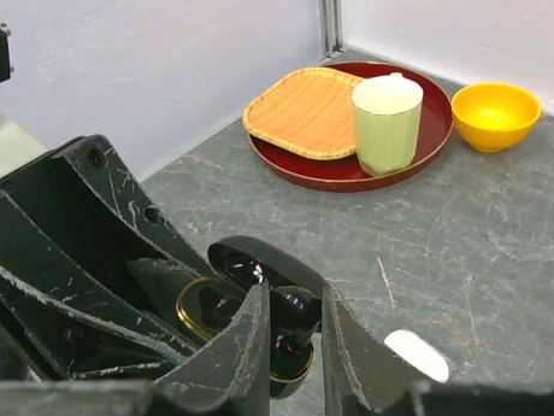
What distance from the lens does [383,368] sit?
81 millimetres

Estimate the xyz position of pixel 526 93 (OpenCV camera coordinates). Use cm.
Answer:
(33.2, -15.2, 61.2)

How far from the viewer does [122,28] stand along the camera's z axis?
65.8 cm

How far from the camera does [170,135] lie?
2.582 ft

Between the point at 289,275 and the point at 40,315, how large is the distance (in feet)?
0.32

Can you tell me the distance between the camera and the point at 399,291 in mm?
496

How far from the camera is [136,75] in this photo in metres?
0.70

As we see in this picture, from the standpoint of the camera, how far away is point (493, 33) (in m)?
0.71

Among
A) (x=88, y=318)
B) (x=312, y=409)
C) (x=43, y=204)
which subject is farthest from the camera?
(x=312, y=409)

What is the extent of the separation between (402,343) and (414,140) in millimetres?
256

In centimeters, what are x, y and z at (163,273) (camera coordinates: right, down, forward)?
(-4.7, 2.7, 19.7)

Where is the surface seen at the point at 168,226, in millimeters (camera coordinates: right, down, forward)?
(-46, 8, 205)

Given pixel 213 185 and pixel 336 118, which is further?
pixel 336 118

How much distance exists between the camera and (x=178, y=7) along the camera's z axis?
2.304 feet

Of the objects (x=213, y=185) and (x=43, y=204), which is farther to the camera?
(x=213, y=185)

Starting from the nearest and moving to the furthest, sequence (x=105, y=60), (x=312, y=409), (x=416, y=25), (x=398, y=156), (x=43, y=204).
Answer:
1. (x=43, y=204)
2. (x=312, y=409)
3. (x=398, y=156)
4. (x=105, y=60)
5. (x=416, y=25)

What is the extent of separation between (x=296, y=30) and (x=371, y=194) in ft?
1.39

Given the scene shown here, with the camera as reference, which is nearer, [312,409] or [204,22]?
[312,409]

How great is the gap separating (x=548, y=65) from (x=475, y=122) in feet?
0.51

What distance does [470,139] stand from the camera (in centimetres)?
61.1

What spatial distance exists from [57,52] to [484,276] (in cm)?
58.0

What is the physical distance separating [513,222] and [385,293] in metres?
0.18

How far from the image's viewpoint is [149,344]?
17.0 centimetres
